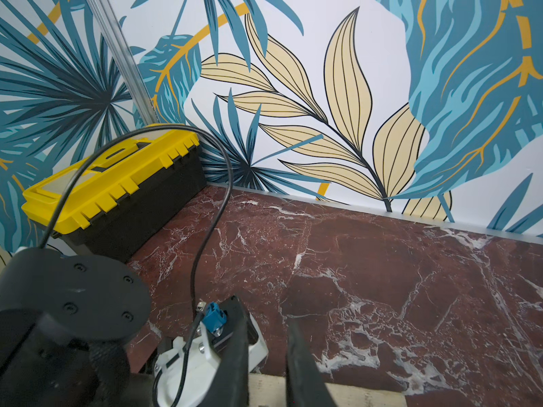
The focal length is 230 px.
Operator: how far is it the point at (x=497, y=237) to the point at (x=508, y=120)
I need it in mm.
Robot: 183
Operator: How far is the point at (x=508, y=120) from where the picture was taken? I need it in mm.
Robot: 352
Operator: Which of these two is further from the camera: the point at (x=497, y=237), the point at (x=535, y=65)?
Robot: point at (x=497, y=237)
Operator: Need the closer of the point at (x=362, y=271) and the point at (x=269, y=192) to the camera.
Robot: point at (x=362, y=271)
Operator: How far back from the lens is the point at (x=339, y=140)? I need it in mm.
Robot: 481
Operator: camera to the point at (x=356, y=274) distance pls
I need it in mm.
Robot: 392
